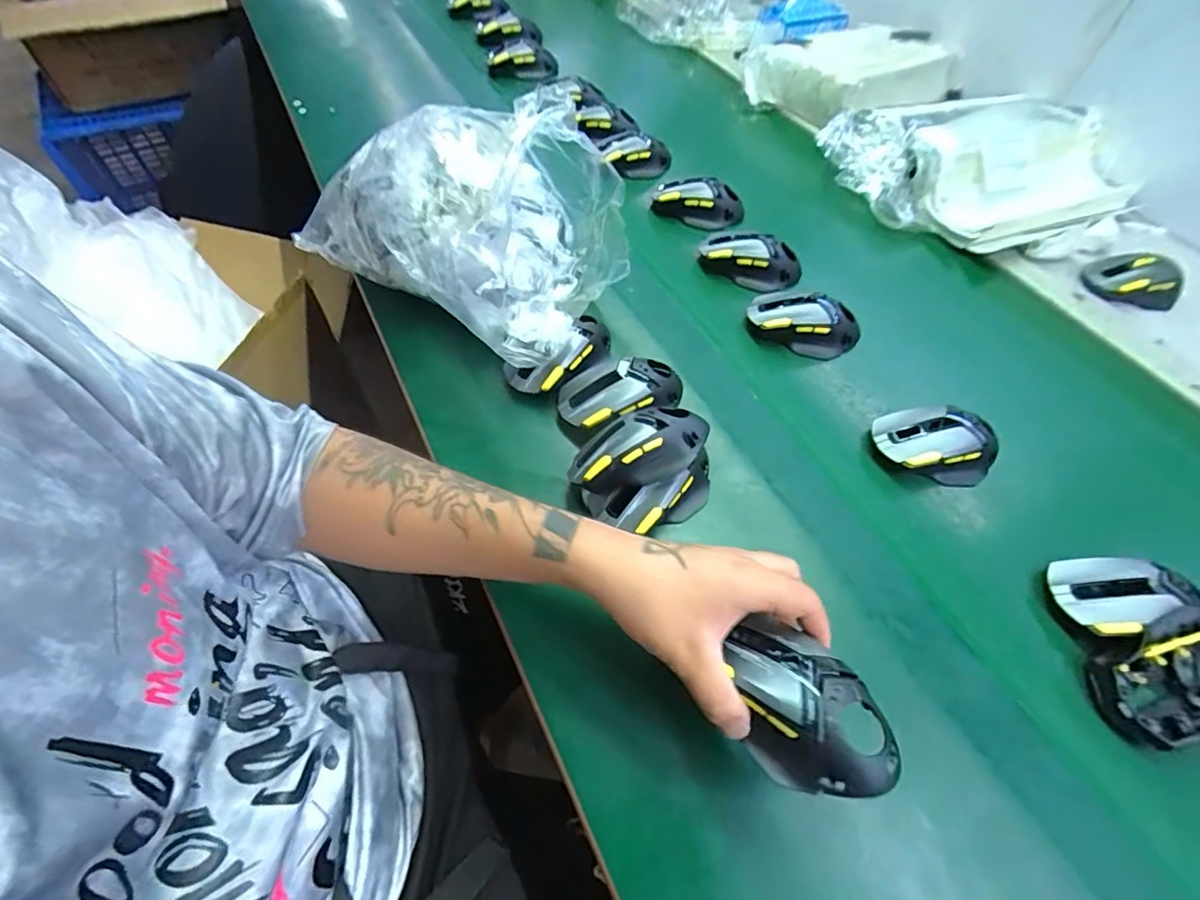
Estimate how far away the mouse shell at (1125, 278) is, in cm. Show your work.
Opposite edges: (1080, 271), (1182, 291)
Physical size ≈ 11.7 cm
Size in pixels = √((1182 − 1080)² + (291 − 271)²) = 104 px
Focal length ≈ 530 px
Distance = focal length × physical size ÷ size in pixels = 530 × 11.7 ÷ 104 = 59.6 cm
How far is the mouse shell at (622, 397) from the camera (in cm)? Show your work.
Opposite edges: (557, 422), (677, 373)
Physical size ≈ 12.1 cm
Size in pixels = √((677 − 557)² + (422 − 373)²) = 130 px
Distance = focal length × physical size ÷ size in pixels = 530 × 12.1 ÷ 130 = 49.3 cm
